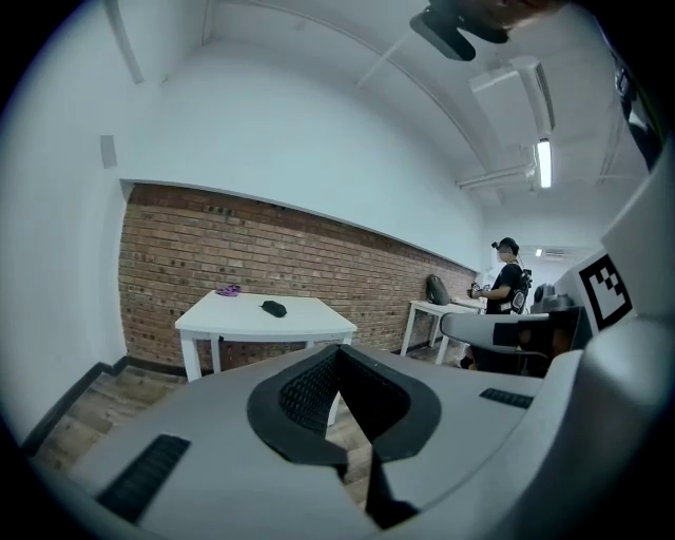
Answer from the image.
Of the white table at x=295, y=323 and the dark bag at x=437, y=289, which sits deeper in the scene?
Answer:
Probably the dark bag.
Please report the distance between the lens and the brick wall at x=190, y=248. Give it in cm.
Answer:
Close to 87.5 centimeters.
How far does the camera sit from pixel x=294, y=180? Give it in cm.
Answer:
It's 103.9 centimeters away.
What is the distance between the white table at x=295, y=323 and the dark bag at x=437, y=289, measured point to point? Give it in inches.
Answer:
Around 75.9 inches.
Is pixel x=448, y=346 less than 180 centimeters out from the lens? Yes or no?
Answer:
No.
